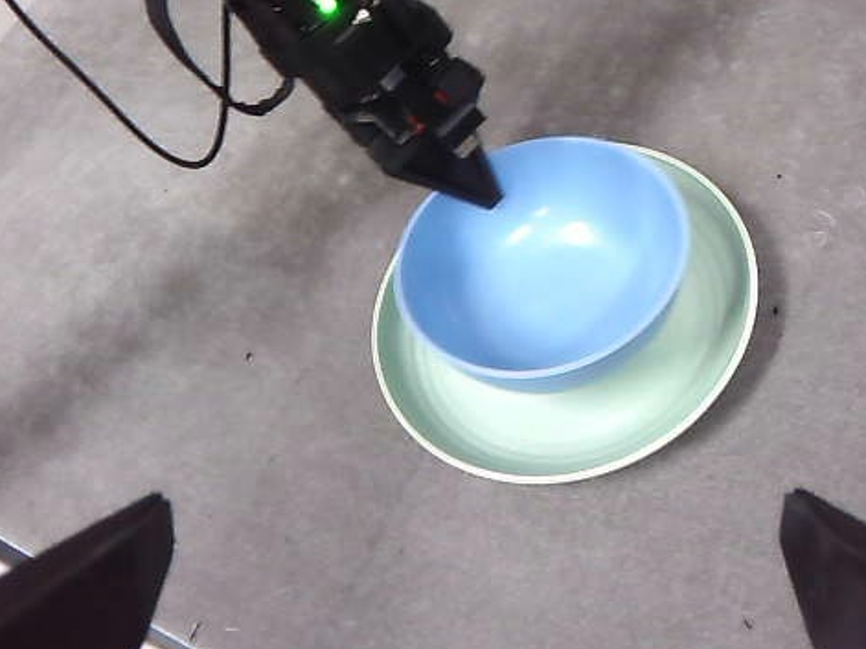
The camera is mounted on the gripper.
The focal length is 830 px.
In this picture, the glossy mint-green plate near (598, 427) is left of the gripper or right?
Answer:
right
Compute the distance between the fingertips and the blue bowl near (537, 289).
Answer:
32.3 centimeters
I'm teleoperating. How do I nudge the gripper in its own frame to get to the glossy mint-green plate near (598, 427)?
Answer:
right by 5.9 centimeters, down by 12.2 centimeters, forward by 25.0 centimeters
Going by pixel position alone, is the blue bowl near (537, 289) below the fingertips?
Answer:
no
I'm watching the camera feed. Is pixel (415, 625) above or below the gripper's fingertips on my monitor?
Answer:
below
